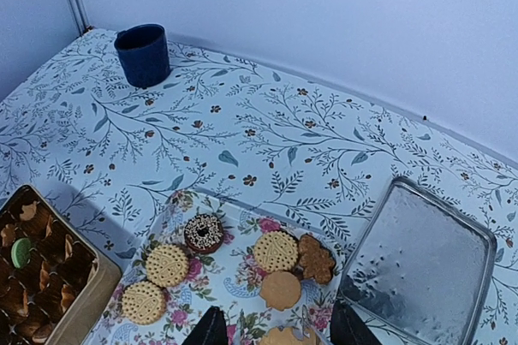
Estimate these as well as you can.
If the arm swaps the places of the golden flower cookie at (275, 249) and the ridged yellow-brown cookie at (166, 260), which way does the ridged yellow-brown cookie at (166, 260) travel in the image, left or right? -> Right
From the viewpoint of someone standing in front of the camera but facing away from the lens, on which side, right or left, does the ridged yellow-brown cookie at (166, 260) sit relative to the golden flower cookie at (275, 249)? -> Left
